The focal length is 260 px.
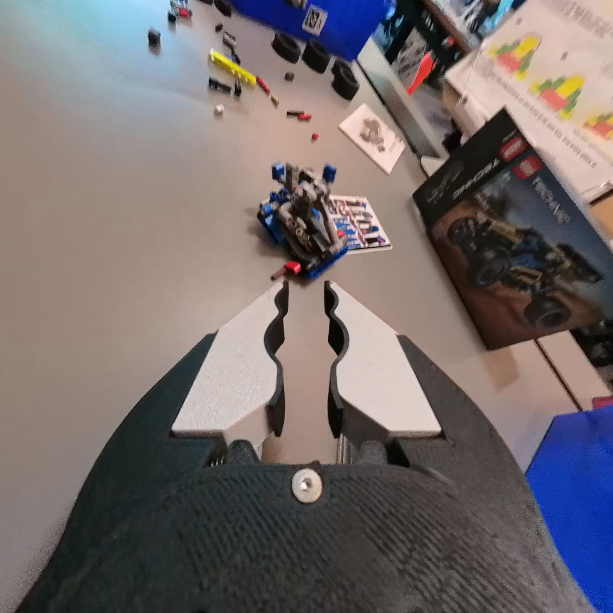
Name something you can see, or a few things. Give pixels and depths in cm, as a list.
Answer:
- sticker sheet [359, 220]: 31.6 cm
- dark set box [517, 229]: 29.6 cm
- yellow beam [232, 68]: 30.3 cm
- blue bin [315, 19]: 43.1 cm

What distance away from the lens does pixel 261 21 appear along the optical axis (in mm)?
401

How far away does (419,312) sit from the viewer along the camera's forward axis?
0.299 m

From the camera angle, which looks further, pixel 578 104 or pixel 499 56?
pixel 499 56

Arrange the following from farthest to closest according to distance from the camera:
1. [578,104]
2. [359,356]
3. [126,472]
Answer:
[578,104] → [359,356] → [126,472]

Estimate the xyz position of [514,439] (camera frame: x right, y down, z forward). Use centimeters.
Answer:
(23.2, 14.9, 28.8)

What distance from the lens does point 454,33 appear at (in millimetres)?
1387

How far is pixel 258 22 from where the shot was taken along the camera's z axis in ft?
1.313

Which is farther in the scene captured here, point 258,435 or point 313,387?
point 313,387

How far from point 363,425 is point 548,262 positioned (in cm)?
33.3

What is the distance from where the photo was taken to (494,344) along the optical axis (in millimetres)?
327

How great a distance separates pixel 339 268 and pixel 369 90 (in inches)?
18.79

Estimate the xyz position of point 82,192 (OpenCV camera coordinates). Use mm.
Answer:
(-149, -76, 171)

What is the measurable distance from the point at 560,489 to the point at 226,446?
0.320 m

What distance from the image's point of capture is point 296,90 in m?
0.371

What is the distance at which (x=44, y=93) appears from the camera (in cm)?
18.6

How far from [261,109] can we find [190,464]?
0.372 metres

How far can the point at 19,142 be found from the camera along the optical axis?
0.165m
